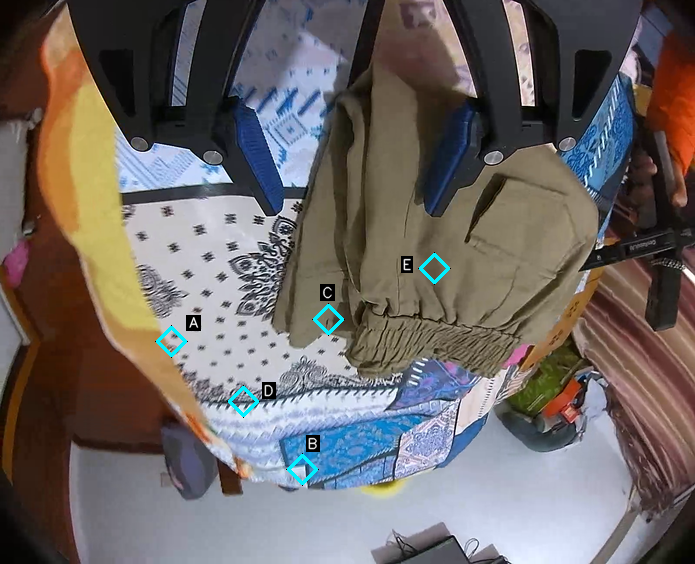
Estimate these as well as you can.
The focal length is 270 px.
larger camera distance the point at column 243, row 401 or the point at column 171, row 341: the point at column 243, row 401
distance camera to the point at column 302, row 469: 38.3cm
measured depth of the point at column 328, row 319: 19.1cm
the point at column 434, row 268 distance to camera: 14.8cm
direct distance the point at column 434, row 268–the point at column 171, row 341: 20.1cm
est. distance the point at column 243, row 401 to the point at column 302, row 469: 26.4cm
